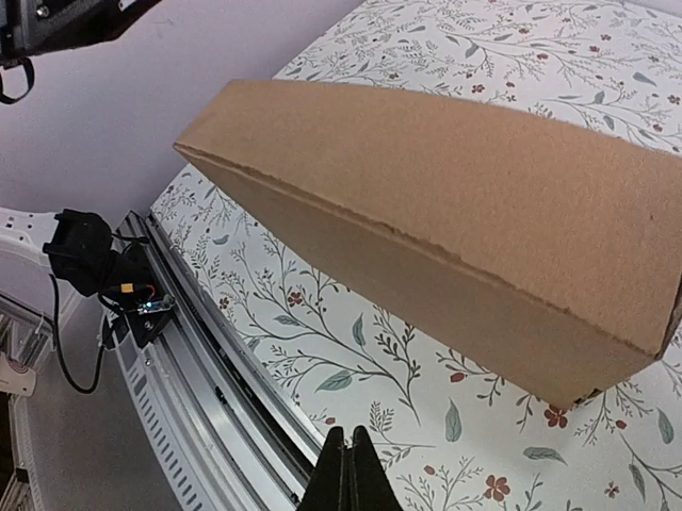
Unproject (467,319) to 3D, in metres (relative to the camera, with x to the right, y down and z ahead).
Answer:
(0.050, 0.027, 0.140)

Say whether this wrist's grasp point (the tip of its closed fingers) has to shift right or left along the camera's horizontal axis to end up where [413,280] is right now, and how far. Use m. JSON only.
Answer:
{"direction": "right", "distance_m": 0.026}

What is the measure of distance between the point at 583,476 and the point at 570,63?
0.425 m

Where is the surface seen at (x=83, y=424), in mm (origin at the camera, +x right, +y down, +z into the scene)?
(-373, 246, 392)

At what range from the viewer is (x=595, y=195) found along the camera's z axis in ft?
0.260

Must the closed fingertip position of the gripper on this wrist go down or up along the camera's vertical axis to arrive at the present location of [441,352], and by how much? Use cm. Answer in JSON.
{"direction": "down", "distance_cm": 2.1}

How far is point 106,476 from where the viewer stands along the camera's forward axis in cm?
32.9

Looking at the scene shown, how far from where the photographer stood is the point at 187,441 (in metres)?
0.308

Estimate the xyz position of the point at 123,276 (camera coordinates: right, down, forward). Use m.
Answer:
(-0.285, 0.030, 0.413)

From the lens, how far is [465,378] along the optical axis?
0.790ft

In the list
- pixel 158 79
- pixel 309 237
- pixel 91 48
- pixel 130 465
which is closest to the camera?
pixel 309 237

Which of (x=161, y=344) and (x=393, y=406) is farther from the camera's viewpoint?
(x=161, y=344)

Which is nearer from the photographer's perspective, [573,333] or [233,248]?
[573,333]

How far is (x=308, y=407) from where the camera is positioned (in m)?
0.280

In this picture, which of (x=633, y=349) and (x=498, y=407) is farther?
(x=498, y=407)

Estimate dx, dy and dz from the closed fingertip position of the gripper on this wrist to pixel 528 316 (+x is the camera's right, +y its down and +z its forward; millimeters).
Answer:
(50, -35, -3)

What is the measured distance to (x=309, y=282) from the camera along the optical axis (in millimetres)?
343

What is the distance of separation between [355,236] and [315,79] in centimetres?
49.6

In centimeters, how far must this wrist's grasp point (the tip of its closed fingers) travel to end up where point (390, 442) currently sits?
17.2

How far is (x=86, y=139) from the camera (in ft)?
1.613

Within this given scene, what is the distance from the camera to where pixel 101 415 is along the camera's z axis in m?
0.382

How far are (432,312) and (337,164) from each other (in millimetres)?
90

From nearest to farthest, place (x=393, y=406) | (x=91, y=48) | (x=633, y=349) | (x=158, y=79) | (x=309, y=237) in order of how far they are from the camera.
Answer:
(x=633, y=349)
(x=309, y=237)
(x=393, y=406)
(x=91, y=48)
(x=158, y=79)

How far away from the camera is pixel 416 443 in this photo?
0.231 metres

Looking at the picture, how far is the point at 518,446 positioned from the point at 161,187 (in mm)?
672

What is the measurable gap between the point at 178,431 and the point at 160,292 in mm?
186

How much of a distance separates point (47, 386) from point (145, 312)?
35.5cm
